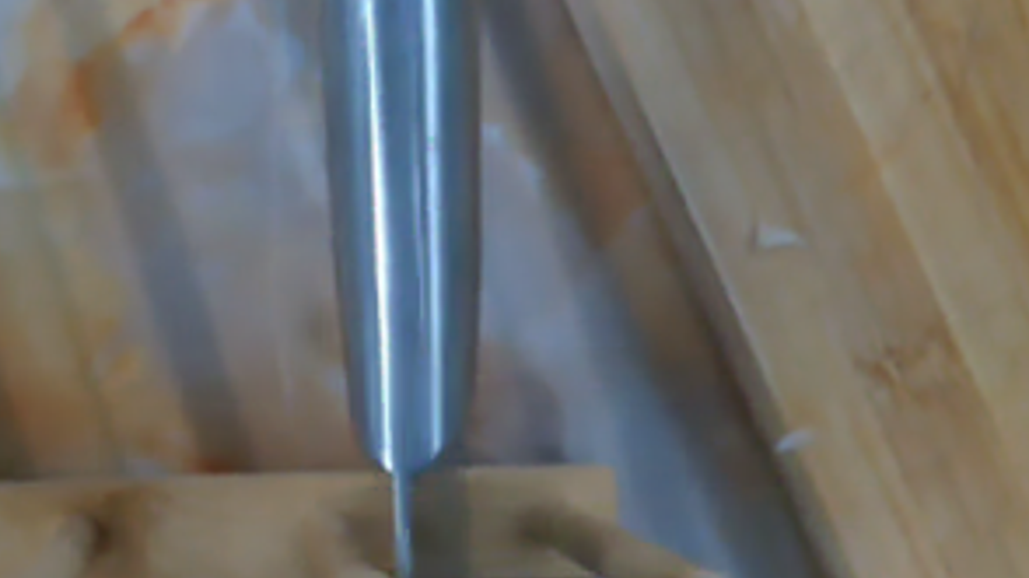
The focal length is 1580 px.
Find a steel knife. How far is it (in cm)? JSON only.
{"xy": [404, 103], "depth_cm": 21.7}
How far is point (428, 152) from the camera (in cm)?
21.8
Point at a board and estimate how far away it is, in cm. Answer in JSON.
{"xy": [967, 64], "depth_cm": 31.2}
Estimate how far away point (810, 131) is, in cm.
30.7
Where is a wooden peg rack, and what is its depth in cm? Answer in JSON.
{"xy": [162, 537], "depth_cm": 28.9}
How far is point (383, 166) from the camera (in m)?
0.22
